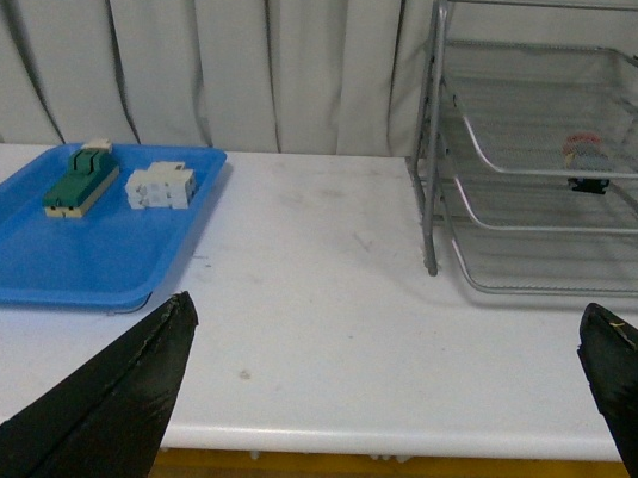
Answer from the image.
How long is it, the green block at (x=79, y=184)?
Roughly 12.3 cm.
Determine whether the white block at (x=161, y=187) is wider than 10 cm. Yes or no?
No.
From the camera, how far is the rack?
Roughly 52.9 cm.
